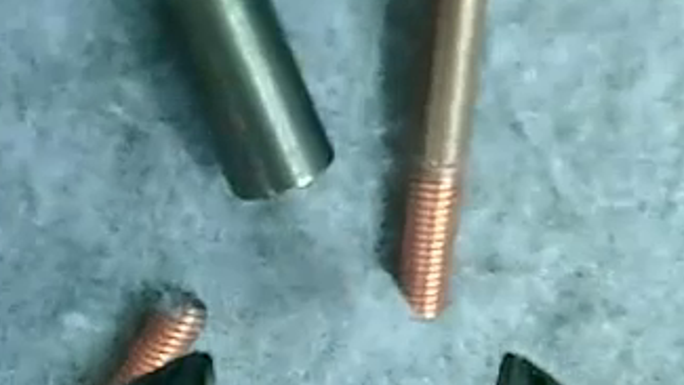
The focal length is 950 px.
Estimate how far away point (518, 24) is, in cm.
15.6
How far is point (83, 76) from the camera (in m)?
0.151
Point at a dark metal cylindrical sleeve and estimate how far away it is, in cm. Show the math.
Location: (274, 148)
Edges: (205, 98), (294, 61)
Size in the image = sqrt((294 - 205)**2 + (98 - 61)**2) = 96 px
True size ~ 1.5 cm
Distance from the camera = focal length * true size / size in the image = 950 * 1.5 / 96 = 14.8 cm
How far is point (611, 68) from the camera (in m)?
0.161
